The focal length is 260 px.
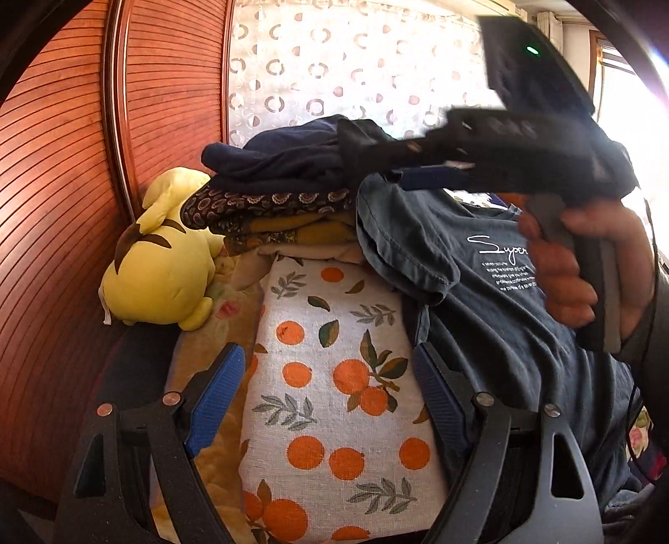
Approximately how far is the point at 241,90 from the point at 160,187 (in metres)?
1.727

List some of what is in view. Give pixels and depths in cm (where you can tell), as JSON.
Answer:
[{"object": "yellow plush toy", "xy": [161, 268], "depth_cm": 35.3}, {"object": "orange-print cloth", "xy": [334, 376], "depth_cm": 16.1}, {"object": "patterned curtain", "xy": [356, 62], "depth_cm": 141.1}, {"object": "slatted wooden wardrobe doors", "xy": [62, 176]}]

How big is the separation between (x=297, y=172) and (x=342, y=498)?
0.745ft

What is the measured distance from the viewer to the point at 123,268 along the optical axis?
1.087ft

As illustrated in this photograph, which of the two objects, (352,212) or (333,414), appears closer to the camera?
(333,414)

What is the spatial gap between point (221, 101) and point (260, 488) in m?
1.262

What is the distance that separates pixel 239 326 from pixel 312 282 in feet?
0.926

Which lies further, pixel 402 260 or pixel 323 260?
pixel 323 260

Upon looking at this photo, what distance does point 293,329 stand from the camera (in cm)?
18.5

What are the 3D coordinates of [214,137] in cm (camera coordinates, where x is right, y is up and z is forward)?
(-48.6, 61.6, 89.9)

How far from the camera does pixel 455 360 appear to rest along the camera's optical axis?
0.563 ft

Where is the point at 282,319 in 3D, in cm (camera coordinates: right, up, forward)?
(-3.4, -2.8, 19.0)

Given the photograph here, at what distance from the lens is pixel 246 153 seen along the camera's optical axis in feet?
0.715

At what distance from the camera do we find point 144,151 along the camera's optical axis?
0.475m

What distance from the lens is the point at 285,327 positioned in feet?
0.607

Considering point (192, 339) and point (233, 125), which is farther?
point (233, 125)

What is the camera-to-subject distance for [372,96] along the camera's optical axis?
5.250 feet

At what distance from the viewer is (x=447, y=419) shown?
0.074 metres
